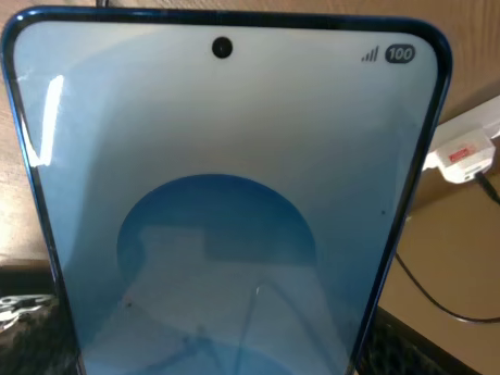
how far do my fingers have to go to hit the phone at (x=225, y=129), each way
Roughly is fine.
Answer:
0.00 meters right / 0.05 meters up / 0.01 meters back.
